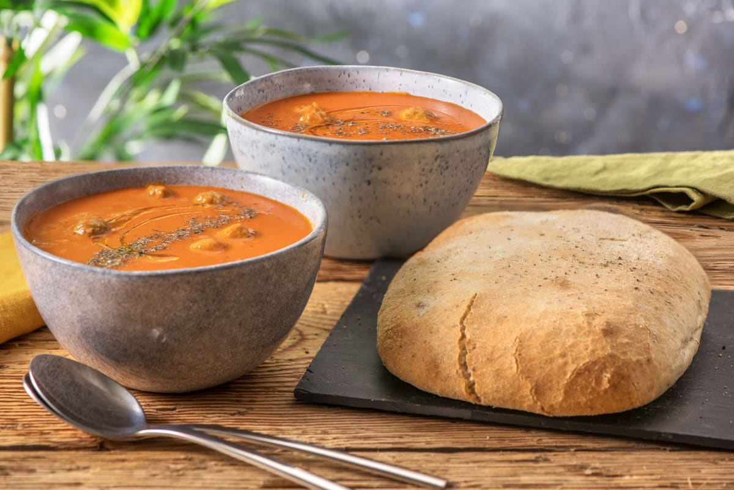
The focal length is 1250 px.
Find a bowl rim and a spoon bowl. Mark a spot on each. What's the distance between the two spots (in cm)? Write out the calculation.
Bowl rim: at (180, 270), depth ≈ 54.7 cm
Spoon bowl: at (87, 398), depth ≈ 58.1 cm
Difference in the image plane ≈ 7.7 cm
Depth difference = 58.1 - 54.7 = 3.4 cm
Total distance = sqrt(difference in the image plane^2 + depth difference^2) = sqrt(7.7^2 + 3.4^2) = 8.4 cm
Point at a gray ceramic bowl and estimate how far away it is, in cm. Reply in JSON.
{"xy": [172, 301], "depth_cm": 55.3}
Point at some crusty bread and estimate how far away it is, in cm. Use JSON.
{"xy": [544, 313], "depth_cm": 60.9}
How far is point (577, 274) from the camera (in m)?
0.652
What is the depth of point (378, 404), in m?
0.606
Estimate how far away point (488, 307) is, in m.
0.620
